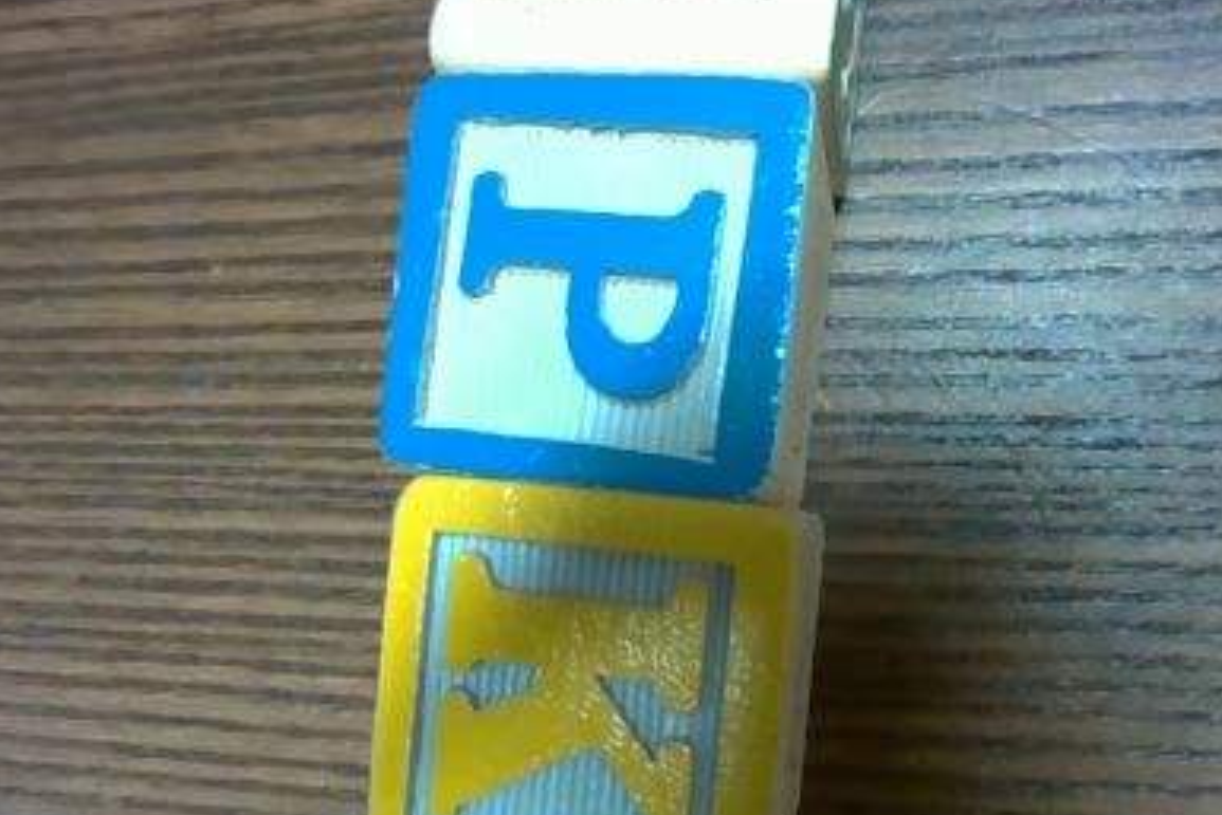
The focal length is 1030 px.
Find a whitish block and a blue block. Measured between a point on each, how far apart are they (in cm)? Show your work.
Whitish block: pixel (664, 14), depth ≈ 7.2 cm
Blue block: pixel (617, 210), depth ≈ 7.3 cm
Gap across the image ≈ 1.4 cm
Depth gap = 7.3 − 7.2 = 0.1 cm
Straight-line distance = √(gap across the image² + depth gap²) = √(1.4² + 0.1²) = 1.4 cm
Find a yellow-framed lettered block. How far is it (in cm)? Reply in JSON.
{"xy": [601, 613], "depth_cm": 7.3}
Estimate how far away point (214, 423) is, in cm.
11.4
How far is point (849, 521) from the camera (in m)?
0.100
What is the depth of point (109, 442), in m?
0.116
